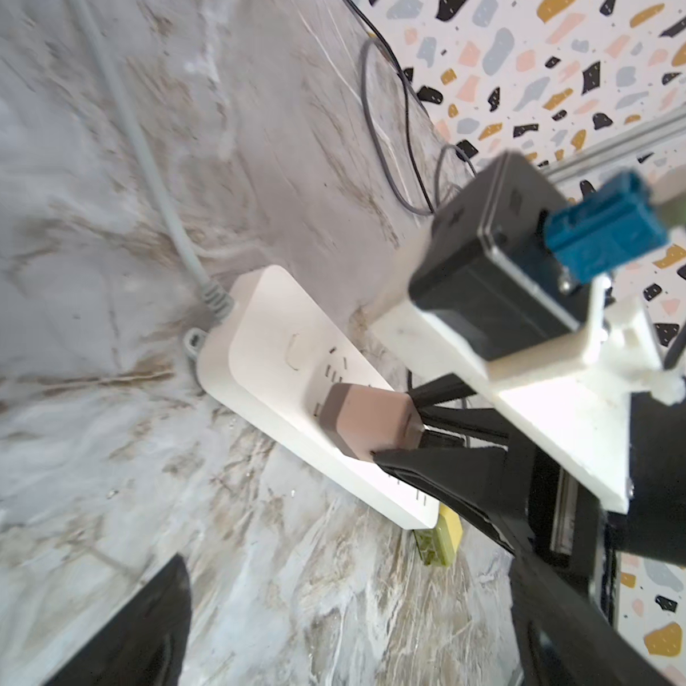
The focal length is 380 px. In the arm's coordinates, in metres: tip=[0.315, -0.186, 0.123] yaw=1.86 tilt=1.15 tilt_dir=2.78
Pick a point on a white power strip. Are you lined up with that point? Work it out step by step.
White power strip: pixel (273, 358)
Spot straight below the gripper: (130, 547)
Error right in the picture ~ 0.041 m
Error up in the picture ~ 0.082 m
Picture right, in the arm's axes = (cos(yaw), sin(yaw)) = (cos(1.86), sin(1.86)) = (-0.285, 0.958)
Picture up, in the arm's axes = (-sin(yaw), cos(yaw)) = (-0.958, -0.285)
Move = error right * picture right + error up * picture up = 0.041 * (-0.285, 0.958) + 0.082 * (-0.958, -0.285) = (-0.090, 0.016) m
Target = tip + move = (0.315, -0.186) + (-0.090, 0.016) = (0.225, -0.170) m
Distance to move = sqrt((-0.090)**2 + 0.016**2) = 0.091 m
Lined up (within 0.02 m)? 0.091 >= 0.02, so no
